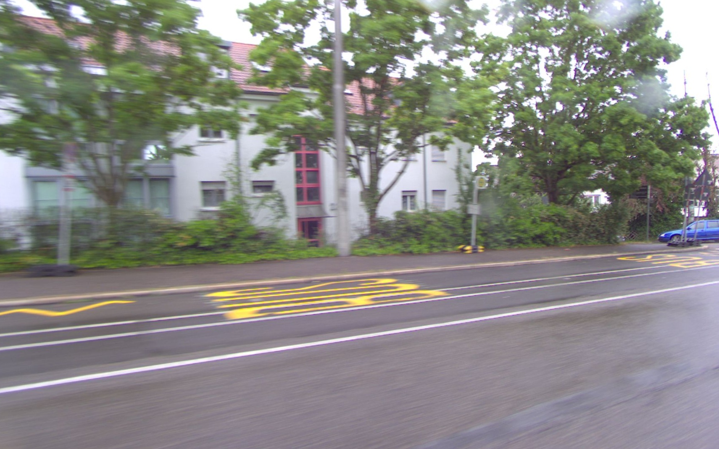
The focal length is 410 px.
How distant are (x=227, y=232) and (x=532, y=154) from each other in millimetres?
13197

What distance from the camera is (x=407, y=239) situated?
13429mm

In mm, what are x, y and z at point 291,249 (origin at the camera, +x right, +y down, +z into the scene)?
(-1895, 665, 11448)

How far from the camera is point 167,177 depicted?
51.9 ft

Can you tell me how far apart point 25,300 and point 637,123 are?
18.7 metres

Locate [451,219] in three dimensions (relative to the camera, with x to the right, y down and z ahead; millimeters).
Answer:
(3250, -154, 14530)

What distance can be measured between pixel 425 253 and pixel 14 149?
39.4ft

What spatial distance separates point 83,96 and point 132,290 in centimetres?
447

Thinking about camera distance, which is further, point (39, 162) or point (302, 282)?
point (39, 162)

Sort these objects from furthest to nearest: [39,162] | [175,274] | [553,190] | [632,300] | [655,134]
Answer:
[553,190], [655,134], [39,162], [175,274], [632,300]

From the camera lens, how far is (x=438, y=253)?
1309 cm

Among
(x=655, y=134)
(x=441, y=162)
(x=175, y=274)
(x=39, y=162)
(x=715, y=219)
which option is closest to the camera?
(x=175, y=274)

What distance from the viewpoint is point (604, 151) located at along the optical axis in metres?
18.7

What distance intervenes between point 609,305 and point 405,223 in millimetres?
7285

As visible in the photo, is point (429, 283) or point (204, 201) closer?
point (429, 283)

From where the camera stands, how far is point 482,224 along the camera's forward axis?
15.0m

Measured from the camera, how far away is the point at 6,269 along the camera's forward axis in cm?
860

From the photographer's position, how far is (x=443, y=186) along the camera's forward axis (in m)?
23.2

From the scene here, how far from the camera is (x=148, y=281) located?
7.95 metres

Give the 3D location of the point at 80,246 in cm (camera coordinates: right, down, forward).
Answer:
(-628, 47, 935)

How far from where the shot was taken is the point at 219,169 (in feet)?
55.4

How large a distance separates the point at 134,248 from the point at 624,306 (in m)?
10.1

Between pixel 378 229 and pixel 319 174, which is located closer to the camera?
pixel 378 229
